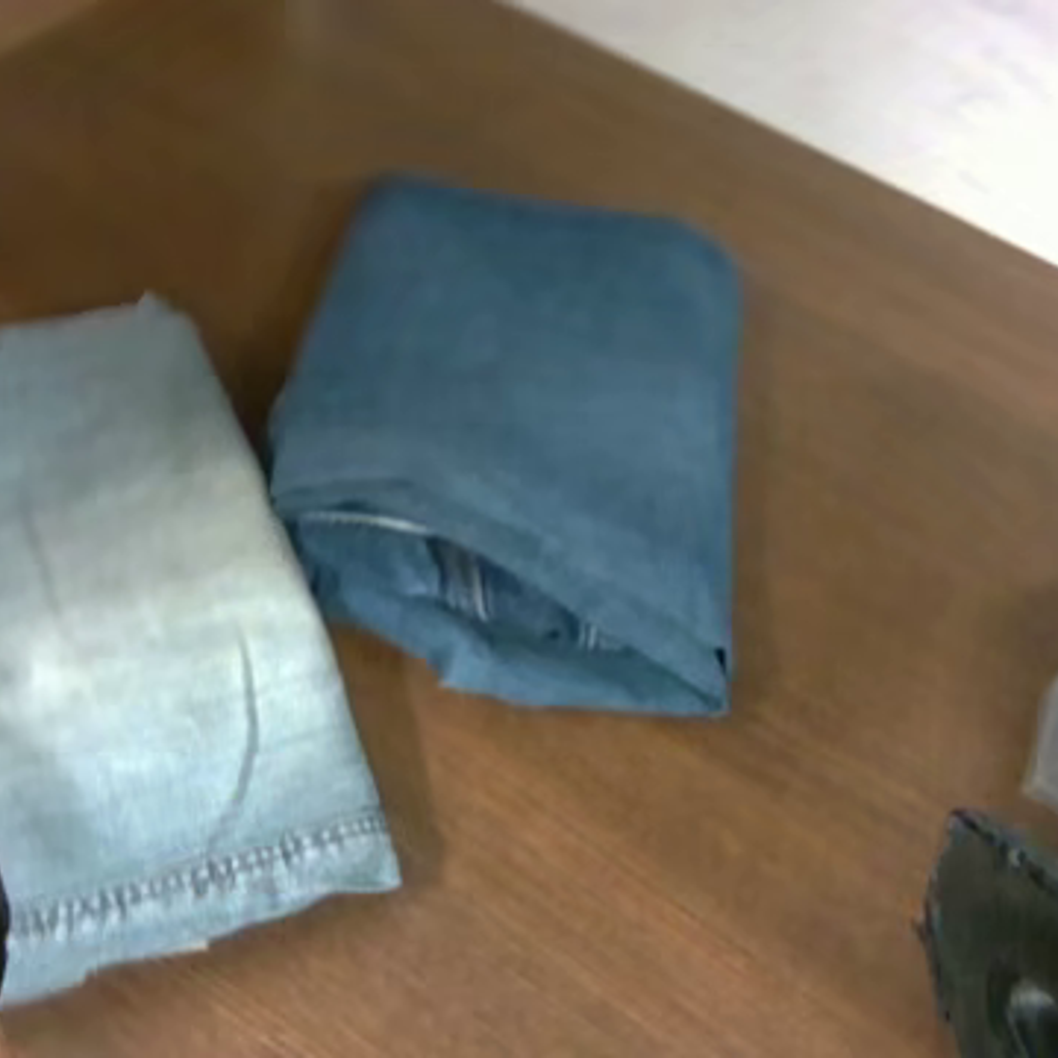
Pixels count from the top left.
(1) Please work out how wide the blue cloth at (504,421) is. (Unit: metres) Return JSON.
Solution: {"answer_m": 0.187}
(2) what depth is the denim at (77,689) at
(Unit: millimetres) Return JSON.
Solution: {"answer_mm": 302}
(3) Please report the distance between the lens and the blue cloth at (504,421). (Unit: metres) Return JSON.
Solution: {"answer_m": 0.367}
